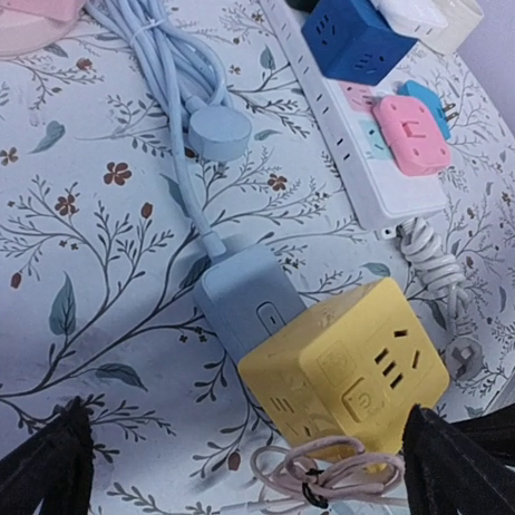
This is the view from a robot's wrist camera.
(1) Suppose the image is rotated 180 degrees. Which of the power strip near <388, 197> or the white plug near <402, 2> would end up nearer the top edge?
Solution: The power strip
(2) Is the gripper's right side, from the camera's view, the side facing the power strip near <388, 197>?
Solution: Yes
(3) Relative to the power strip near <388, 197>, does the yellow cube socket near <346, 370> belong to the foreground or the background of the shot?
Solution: The foreground
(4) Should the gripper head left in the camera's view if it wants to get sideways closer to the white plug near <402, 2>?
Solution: No
